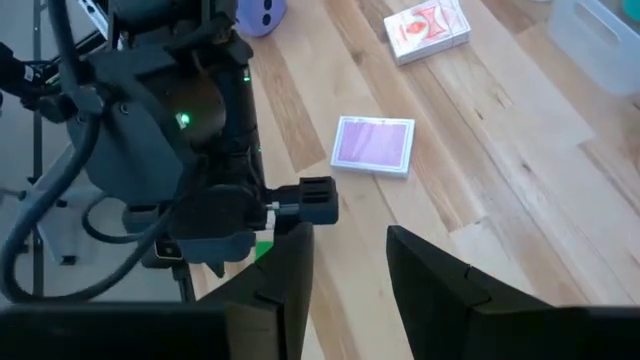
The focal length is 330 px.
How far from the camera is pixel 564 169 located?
33.0cm

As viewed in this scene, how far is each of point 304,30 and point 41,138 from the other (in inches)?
91.52

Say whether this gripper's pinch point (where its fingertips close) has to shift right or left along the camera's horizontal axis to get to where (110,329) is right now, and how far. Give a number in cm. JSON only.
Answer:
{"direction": "left", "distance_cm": 3.4}

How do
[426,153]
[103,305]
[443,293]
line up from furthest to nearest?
1. [426,153]
2. [443,293]
3. [103,305]

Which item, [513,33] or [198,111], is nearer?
[198,111]

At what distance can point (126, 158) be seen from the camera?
0.168 metres

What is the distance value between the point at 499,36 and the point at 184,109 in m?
0.392

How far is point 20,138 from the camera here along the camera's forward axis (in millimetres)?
2104

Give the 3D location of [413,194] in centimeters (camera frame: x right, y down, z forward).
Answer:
(10.7, 1.5, 37.1)

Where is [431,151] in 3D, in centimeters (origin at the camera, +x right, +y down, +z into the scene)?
(13.0, -3.5, 37.9)

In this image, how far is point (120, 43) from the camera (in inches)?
7.97

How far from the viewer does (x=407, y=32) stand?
1.357 ft

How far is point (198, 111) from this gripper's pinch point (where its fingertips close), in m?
0.116

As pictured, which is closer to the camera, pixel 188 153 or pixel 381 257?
pixel 188 153

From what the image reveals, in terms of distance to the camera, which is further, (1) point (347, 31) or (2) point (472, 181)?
(1) point (347, 31)

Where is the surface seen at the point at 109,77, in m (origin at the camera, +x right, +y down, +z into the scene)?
(-0.099, -0.049, 0.151)

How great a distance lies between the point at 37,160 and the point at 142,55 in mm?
2454

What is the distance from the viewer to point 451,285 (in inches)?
2.57

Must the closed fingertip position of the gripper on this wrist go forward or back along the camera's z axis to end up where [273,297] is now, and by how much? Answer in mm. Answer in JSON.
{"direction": "back", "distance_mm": 49}

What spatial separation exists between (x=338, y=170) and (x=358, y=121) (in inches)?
2.56

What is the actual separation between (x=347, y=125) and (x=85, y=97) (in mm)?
290

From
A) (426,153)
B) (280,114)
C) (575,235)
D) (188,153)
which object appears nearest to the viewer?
(188,153)

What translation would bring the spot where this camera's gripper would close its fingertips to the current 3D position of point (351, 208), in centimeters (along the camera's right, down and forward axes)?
(2.7, 1.4, 28.0)

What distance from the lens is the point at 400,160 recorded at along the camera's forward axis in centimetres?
36.8

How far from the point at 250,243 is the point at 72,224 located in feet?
6.469

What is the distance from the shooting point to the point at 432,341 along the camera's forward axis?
73 mm

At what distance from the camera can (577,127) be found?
0.337 meters
